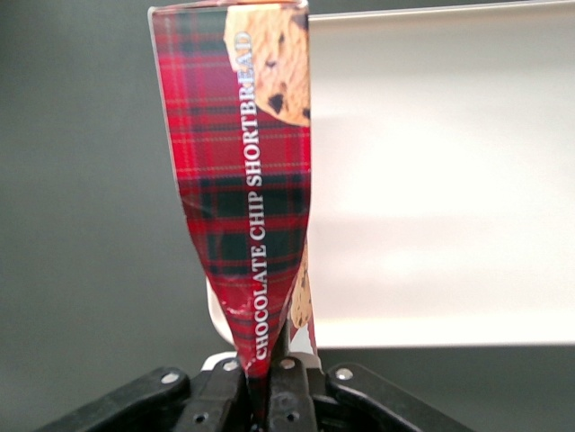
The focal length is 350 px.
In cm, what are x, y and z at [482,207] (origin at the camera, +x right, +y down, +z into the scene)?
(16.3, -1.1, 29.4)

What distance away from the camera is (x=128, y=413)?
0.093 m

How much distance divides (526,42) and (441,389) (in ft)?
0.994

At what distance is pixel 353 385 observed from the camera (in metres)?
0.102

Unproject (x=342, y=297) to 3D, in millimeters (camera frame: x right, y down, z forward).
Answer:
(47, 68, 311)

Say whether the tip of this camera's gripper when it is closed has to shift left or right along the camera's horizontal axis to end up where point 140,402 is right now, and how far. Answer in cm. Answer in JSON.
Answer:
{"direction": "left", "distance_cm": 2.9}

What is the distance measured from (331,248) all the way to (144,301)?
0.182 meters

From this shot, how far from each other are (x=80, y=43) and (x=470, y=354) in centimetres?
44.3

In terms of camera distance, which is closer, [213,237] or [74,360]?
[213,237]

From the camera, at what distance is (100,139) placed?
0.311 meters

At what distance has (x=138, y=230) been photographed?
31.9 centimetres

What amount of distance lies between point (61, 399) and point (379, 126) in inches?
15.55

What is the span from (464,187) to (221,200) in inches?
10.27

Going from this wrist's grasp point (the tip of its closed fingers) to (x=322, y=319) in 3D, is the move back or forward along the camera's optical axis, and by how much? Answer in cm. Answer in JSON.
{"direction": "forward", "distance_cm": 15.0}

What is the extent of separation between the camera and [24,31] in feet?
0.991

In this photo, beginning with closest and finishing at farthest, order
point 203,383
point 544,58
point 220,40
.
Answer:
point 220,40, point 203,383, point 544,58

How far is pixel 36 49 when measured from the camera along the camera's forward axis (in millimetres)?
304

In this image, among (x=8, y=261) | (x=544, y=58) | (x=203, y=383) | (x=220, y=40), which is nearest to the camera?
(x=220, y=40)

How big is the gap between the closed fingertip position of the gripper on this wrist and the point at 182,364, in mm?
206

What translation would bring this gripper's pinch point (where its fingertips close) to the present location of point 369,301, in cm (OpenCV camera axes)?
(8.3, 2.0, 14.7)

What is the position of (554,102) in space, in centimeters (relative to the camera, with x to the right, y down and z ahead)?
(21.4, -9.6, 28.0)

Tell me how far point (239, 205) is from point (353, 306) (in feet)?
0.798

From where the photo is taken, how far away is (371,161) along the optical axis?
0.294 meters

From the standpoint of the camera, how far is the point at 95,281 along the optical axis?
327 mm

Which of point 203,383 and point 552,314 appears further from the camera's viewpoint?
point 552,314

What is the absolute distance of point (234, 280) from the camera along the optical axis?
0.099 metres
